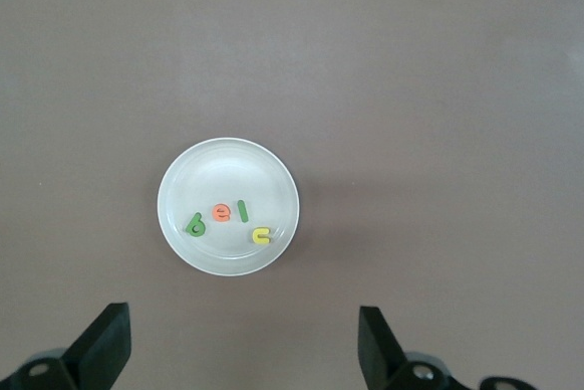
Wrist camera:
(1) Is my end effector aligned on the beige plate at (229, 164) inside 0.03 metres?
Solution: No
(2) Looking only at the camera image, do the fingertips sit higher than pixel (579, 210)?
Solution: No
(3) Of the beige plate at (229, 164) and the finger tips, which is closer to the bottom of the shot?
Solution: The finger tips
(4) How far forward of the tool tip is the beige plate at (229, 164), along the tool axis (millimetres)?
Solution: 399
